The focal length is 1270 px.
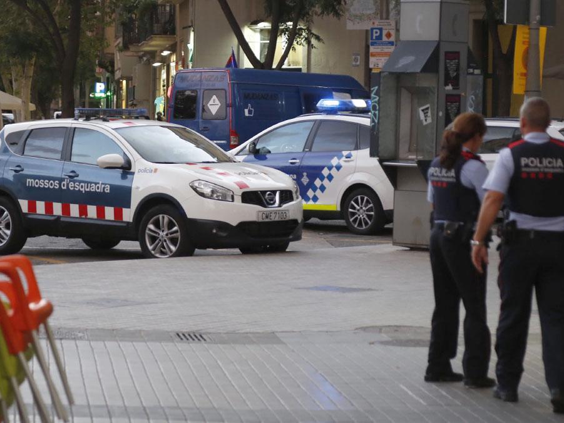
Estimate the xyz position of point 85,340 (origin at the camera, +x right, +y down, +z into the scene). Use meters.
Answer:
(-1.37, 0.90, 8.81)

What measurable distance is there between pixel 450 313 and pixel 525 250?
852 mm

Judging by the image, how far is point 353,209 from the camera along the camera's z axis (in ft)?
60.6

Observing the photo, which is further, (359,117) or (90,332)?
(359,117)

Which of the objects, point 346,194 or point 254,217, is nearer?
point 254,217

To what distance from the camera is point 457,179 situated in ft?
24.4

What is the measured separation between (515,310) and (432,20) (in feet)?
28.2

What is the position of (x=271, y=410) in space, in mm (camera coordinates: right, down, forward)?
(-57, 1074, 6852)

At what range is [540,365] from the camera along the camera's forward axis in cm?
826

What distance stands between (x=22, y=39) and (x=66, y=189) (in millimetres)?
27264

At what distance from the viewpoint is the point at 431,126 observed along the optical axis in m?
15.6

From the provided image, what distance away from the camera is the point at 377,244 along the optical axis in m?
16.7

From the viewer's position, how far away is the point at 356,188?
60.4 feet

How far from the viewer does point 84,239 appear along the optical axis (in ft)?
53.5

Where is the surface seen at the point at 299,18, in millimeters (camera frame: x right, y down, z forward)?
(431, -4754, 31329)

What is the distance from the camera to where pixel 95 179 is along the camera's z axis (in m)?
14.7

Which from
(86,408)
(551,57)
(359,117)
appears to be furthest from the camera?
(551,57)

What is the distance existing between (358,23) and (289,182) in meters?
13.2

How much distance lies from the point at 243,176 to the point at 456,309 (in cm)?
705

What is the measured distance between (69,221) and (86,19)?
3181 cm

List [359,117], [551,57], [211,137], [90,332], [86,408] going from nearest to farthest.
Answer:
[86,408]
[90,332]
[359,117]
[211,137]
[551,57]

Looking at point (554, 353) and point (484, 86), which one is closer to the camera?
point (554, 353)

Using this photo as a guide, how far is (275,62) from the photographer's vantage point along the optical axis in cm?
4041
